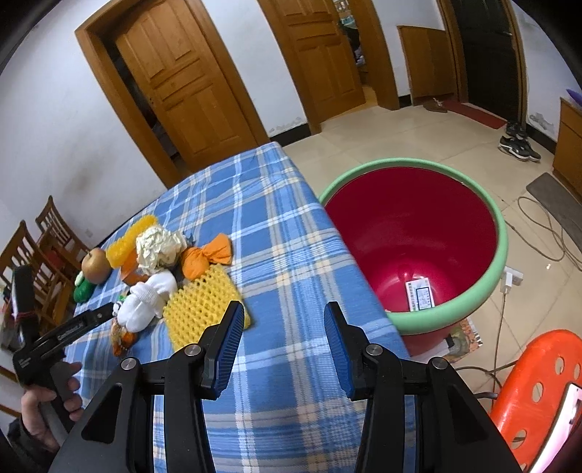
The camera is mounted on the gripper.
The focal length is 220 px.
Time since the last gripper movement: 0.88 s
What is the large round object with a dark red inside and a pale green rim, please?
A tub or basin
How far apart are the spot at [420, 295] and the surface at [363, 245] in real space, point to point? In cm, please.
Just about 15.1 centimetres.
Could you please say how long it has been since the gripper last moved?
0.88 s
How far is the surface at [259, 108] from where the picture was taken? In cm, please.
The depth is 150.4 centimetres.
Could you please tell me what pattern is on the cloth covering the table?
Blue and white plaid
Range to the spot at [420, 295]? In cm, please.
36.4 centimetres.
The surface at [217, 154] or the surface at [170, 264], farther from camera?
The surface at [217, 154] is the farther one.
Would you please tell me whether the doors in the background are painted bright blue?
No, they are brown
